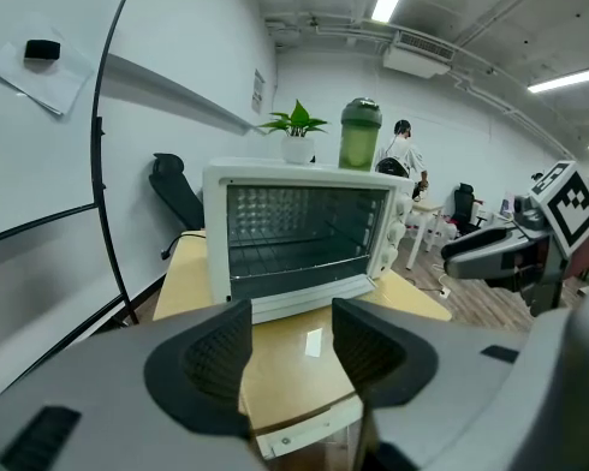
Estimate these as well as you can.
measured depth of the point at (281, 257) (inches) ... 19.4
Euclidean distance the oven at (299, 230) to the point at (241, 332) (inches) ... 19.3
front-most of the oven at (299, 230), the point at (287, 42) ... oven at (299, 230)
the point at (355, 216) camera range (inches) ... 17.6
the point at (329, 45) z-depth (inches) ... 83.8
camera distance the point at (225, 99) minus the point at (241, 332) (inches) ... 50.4
